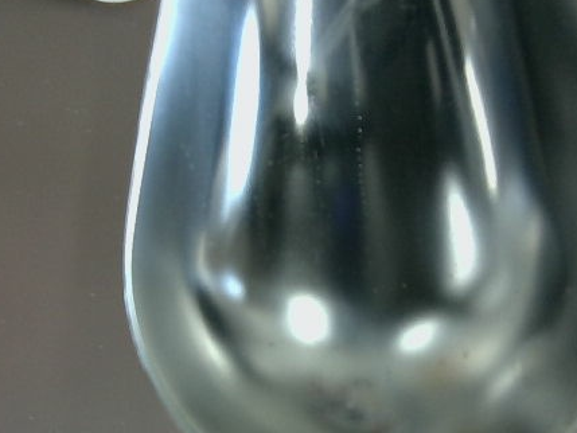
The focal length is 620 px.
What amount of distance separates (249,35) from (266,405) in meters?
0.080

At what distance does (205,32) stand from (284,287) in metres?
0.059

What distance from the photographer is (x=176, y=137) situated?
137mm

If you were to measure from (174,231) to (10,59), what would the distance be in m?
0.252

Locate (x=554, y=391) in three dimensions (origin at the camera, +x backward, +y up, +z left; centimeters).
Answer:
(-12.8, -3.7, -5.6)

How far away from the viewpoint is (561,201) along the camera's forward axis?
0.430 feet

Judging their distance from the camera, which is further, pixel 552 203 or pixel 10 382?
pixel 10 382

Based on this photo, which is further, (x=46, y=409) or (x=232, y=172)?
(x=46, y=409)

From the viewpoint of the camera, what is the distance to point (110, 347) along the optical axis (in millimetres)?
406

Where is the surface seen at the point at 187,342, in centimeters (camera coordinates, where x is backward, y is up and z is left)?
(-12.9, -2.6, 2.1)

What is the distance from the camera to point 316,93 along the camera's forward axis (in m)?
0.139

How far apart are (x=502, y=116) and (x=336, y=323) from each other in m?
0.057

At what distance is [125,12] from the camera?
1.070 ft

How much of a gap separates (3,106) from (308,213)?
27.3 centimetres

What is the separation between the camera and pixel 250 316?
13.1 cm

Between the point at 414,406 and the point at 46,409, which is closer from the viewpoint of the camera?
the point at 414,406

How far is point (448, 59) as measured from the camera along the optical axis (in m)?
0.136

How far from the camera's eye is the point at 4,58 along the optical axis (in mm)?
338

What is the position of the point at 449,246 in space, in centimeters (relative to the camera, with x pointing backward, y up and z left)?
(-13.1, -0.6, -3.4)

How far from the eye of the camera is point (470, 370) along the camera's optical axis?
126 mm
